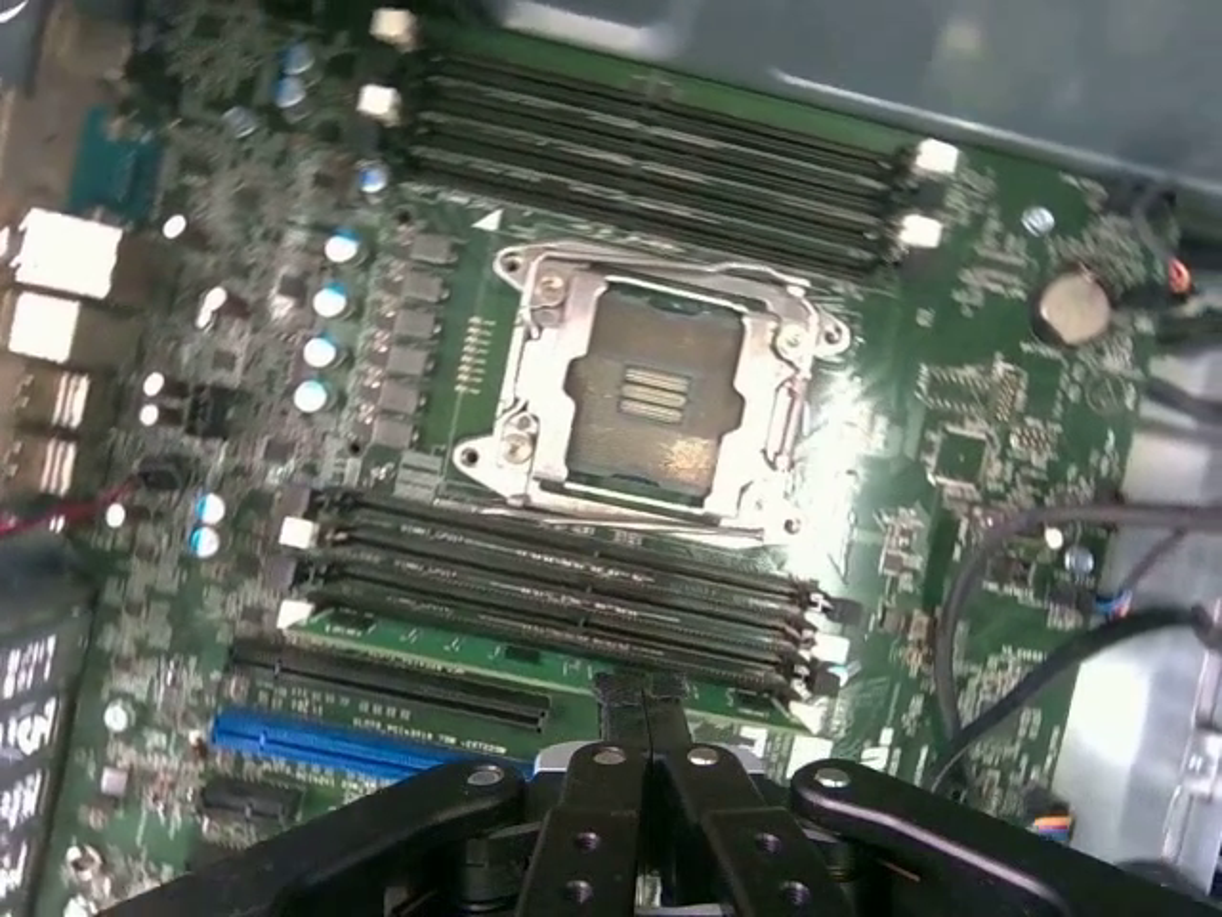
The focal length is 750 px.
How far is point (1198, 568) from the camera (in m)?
0.23
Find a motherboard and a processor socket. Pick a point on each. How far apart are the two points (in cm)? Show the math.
Motherboard: pixel (562, 363), depth ≈ 20.6 cm
Processor socket: pixel (655, 386), depth ≈ 21.2 cm
Gap in the image plane ≈ 2.7 cm
Depth gap = 21.2 − 20.6 = 0.6 cm
Total distance = √(gap in the image plane² + depth gap²) = √(2.7² + 0.6²) = 2.8 cm
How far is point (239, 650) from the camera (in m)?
0.21
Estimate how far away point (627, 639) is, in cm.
21.5
